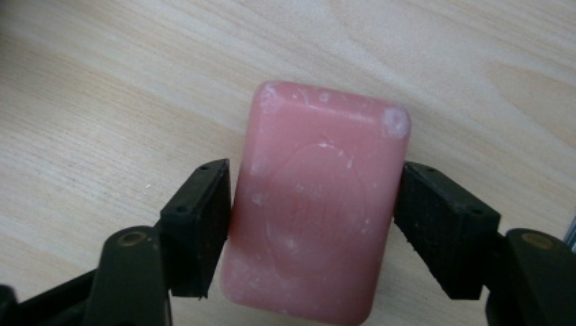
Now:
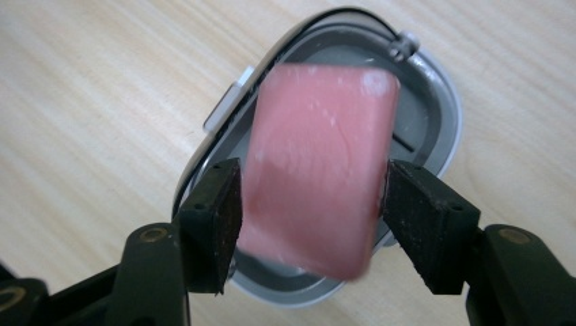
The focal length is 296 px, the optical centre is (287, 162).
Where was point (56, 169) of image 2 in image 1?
out of view
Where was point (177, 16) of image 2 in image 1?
out of view
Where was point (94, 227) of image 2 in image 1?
out of view
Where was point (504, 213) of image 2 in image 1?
out of view
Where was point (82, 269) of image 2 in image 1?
out of view
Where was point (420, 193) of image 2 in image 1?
on the gripper
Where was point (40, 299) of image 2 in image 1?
on the gripper
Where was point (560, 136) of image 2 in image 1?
out of view
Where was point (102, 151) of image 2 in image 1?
out of view
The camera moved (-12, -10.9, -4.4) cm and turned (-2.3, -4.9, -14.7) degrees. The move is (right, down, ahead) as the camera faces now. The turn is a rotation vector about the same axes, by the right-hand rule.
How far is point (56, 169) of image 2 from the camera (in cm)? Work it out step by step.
In image 1: out of view, so can't triangulate
Depth by eye ≈ 19.7 cm
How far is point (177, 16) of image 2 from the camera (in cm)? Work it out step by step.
In image 1: out of view, so can't triangulate
Depth by eye ≈ 17.6 cm
